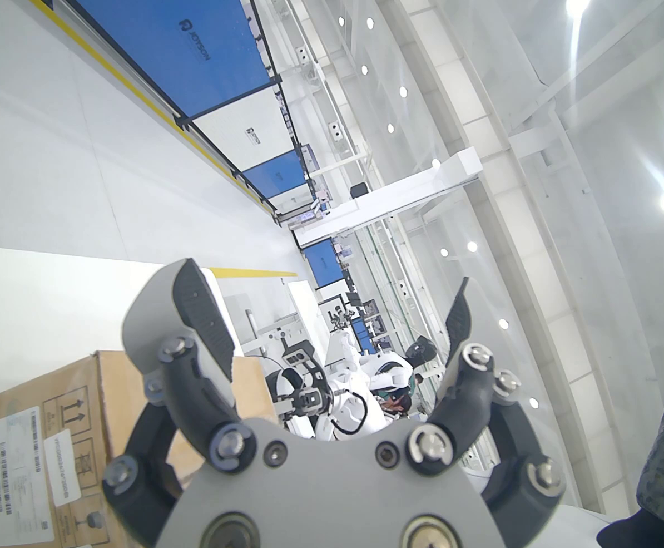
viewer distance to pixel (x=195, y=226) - 2.3m
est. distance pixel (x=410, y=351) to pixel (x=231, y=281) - 1.8m
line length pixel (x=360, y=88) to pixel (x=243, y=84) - 6.9m
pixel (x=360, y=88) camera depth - 8.0m
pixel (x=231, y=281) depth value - 2.6m
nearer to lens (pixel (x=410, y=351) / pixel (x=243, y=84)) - pixel (x=410, y=351)
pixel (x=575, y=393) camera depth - 5.6m
